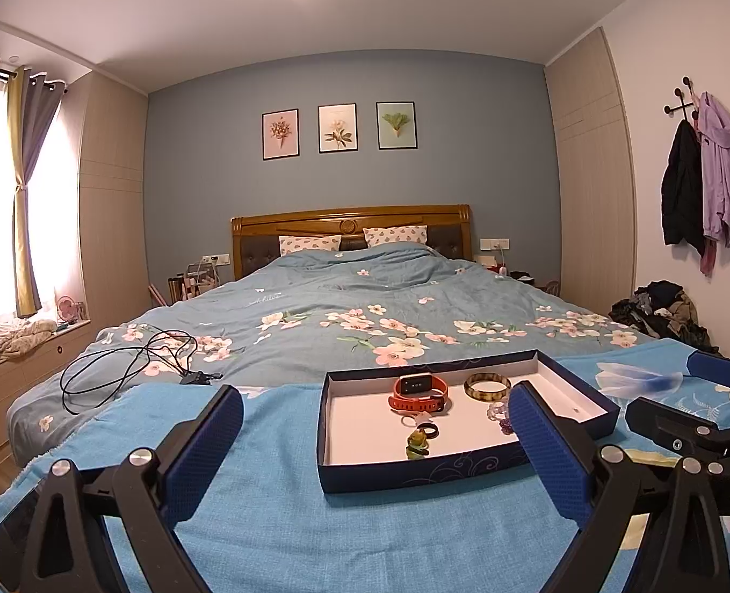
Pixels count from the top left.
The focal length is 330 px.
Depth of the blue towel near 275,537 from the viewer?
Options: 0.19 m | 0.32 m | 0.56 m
0.19 m
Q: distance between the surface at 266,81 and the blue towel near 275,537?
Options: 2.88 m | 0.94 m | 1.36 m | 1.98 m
2.88 m
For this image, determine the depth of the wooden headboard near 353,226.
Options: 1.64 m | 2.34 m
2.34 m
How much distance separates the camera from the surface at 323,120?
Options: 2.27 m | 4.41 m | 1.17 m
2.27 m
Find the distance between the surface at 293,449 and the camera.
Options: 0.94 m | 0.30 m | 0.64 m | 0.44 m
0.30 m
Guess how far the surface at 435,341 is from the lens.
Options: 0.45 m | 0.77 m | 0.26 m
0.77 m
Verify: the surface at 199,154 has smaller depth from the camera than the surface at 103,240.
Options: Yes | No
No
